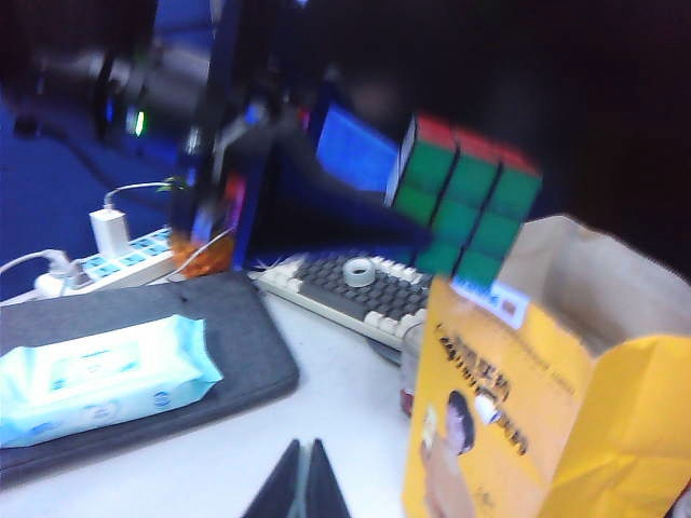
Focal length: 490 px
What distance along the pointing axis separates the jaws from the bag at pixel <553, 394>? 10.6 centimetres forward.
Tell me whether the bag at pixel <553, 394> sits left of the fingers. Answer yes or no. no
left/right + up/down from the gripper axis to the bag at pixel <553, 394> 10.3 centimetres right and 9.7 centimetres down.
